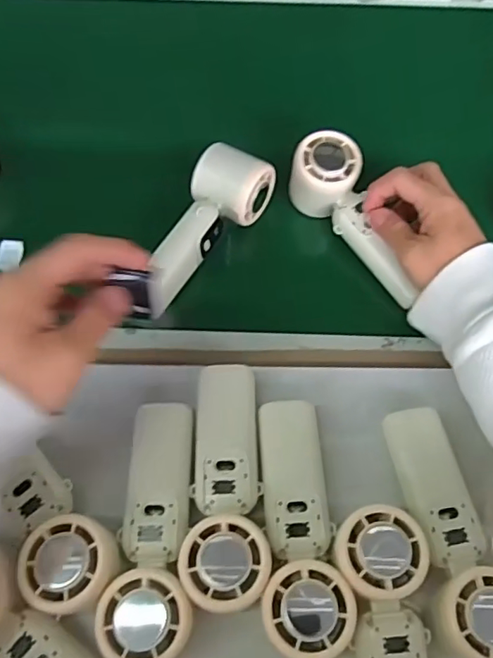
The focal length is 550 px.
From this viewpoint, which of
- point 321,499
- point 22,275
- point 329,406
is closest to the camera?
point 22,275

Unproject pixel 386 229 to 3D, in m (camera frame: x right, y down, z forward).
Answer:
(0.113, -0.080, 0.446)

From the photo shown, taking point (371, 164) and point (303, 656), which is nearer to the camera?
point (303, 656)

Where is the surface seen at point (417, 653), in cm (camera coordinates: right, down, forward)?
(10.2, 19.4, 32.2)

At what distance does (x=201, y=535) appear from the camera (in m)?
0.340

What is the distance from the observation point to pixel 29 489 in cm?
36.7

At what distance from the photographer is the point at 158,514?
36.8 cm

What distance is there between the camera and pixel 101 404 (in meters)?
0.405

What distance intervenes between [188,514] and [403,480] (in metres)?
0.151

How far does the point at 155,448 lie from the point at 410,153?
621 millimetres

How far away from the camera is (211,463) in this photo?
378 millimetres

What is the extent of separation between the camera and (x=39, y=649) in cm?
33.4

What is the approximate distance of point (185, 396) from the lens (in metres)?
0.410

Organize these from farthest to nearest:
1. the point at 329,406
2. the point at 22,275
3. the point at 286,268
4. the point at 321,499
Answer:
the point at 286,268
the point at 329,406
the point at 321,499
the point at 22,275

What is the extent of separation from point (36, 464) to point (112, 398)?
68 millimetres

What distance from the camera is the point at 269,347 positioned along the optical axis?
0.457 metres

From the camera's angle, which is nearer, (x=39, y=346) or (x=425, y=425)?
(x=39, y=346)

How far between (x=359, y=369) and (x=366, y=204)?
0.446 feet

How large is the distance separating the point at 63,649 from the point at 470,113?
0.772m

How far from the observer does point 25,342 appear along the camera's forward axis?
0.287m

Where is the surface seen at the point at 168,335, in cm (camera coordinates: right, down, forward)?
(-6.2, 0.6, 44.4)

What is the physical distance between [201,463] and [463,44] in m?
0.651

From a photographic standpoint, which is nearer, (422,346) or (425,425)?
(425,425)
